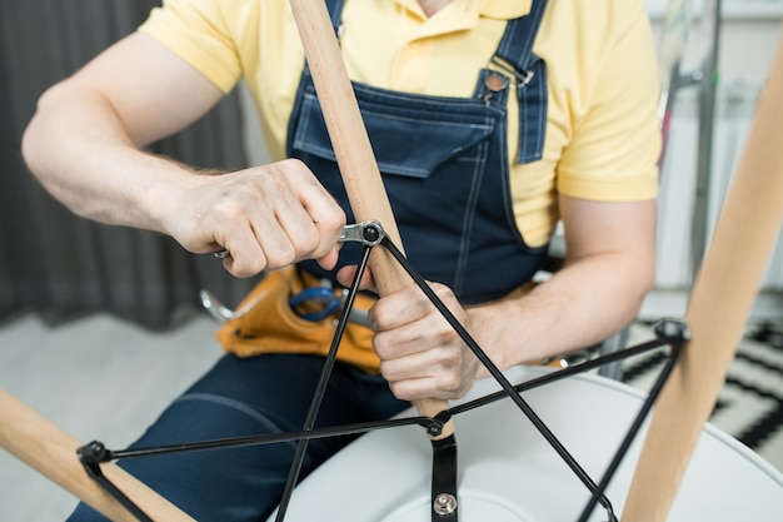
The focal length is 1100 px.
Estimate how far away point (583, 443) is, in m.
1.00
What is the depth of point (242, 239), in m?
0.88
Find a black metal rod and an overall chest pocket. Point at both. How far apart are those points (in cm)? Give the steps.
Black metal rod: at (497, 372), depth ~ 88.2 cm
Overall chest pocket: at (402, 132), depth ~ 118.5 cm
Gap in the image plane ~ 23.9 cm
Depth gap = 118.5 - 88.2 = 30.3 cm
Distance = sqrt(gap in the image plane**2 + depth gap**2) = sqrt(23.9**2 + 30.3**2) = 38.6 cm
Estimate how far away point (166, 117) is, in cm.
128.2
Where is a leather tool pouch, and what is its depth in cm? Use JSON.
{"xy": [290, 328], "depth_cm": 126.7}
